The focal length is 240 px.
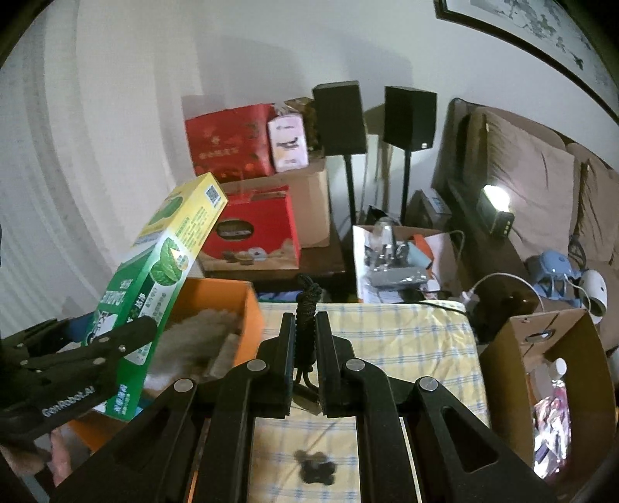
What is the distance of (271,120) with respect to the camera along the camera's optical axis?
1.895 ft

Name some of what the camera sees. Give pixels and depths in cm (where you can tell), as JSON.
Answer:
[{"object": "brown cardboard carton", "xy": [542, 348]}, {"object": "dark braided cord", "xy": [308, 310]}, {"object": "counter", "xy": [406, 333], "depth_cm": 32.0}, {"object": "orange box", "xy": [217, 298], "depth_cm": 33.3}]

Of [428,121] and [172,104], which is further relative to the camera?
[428,121]

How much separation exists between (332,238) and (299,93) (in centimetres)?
58.3

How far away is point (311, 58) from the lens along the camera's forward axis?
66.5 centimetres

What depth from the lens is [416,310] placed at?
0.346m

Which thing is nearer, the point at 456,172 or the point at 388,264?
the point at 388,264

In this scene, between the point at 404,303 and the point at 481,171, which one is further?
the point at 481,171

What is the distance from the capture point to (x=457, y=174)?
0.806 metres

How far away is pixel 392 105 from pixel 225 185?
2.018 ft

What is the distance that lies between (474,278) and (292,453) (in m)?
0.624

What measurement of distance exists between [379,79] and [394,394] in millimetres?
1006

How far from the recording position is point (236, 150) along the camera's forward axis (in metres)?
0.573

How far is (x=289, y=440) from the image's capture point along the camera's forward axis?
222 mm

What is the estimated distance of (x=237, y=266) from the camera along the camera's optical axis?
72.3 centimetres

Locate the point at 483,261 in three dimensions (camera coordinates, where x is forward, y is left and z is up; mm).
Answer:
(494, -470, -14)

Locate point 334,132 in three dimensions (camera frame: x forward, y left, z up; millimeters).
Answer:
(632, -88, 365)

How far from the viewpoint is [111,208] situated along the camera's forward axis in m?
0.318
